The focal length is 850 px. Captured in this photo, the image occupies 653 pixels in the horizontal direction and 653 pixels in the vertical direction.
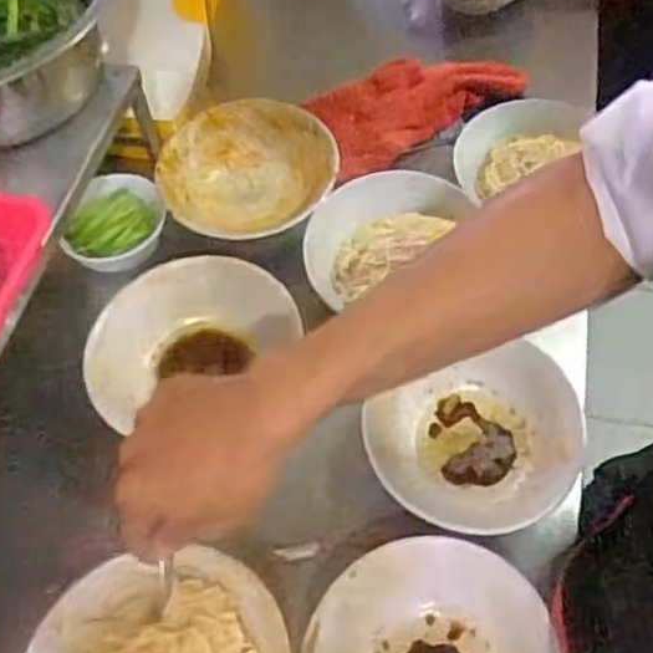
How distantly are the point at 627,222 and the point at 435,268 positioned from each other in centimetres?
11.1

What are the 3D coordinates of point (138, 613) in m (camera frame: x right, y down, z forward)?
(-0.115, 0.176, 0.580)

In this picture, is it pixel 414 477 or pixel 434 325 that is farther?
pixel 414 477

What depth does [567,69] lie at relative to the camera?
1.008 m

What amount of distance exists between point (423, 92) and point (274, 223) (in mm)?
203

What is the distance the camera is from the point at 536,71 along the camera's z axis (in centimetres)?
101.7

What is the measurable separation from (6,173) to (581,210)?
430 millimetres

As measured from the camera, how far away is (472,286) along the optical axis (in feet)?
1.562

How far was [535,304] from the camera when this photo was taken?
0.478 m

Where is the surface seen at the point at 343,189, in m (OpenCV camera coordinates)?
(0.016, -0.120, 0.727)

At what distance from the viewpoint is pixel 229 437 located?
0.493 meters

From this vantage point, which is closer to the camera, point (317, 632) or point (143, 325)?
point (317, 632)

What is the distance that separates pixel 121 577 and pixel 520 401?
1.007ft

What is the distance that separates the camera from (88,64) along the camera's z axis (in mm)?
640

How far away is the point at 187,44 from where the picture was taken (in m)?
0.862

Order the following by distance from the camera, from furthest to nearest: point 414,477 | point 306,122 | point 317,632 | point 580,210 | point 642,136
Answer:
1. point 306,122
2. point 414,477
3. point 317,632
4. point 580,210
5. point 642,136

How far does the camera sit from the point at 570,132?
784 millimetres

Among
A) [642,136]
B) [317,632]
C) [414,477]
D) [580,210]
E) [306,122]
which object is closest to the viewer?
[642,136]

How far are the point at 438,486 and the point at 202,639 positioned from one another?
0.613 feet

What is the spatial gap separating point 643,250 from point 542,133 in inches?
14.82

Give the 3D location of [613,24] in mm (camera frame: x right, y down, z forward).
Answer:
(357, -374, 982)

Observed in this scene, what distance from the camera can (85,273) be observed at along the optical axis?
2.348 feet

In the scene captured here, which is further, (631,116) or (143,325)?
(143,325)
